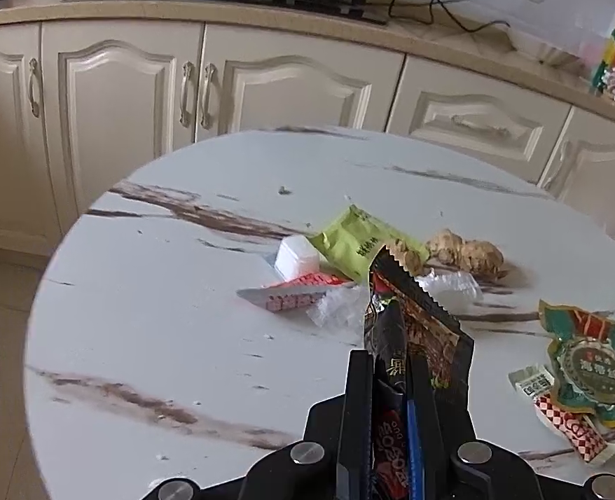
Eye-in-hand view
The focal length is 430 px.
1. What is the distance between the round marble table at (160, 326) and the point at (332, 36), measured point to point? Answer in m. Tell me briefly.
Close to 0.721 metres.
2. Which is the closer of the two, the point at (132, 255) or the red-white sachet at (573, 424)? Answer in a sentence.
The red-white sachet at (573, 424) is closest.
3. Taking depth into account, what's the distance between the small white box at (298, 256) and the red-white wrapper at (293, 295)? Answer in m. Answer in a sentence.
I get 0.032 metres.
